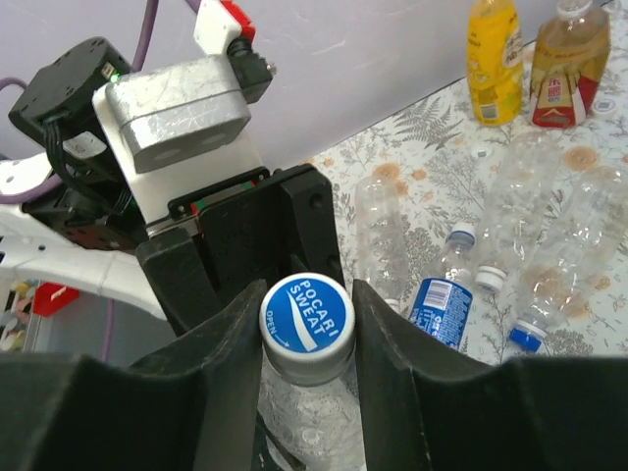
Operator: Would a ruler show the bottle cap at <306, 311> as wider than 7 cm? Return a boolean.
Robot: false
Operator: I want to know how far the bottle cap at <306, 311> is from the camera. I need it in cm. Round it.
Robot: 12 cm
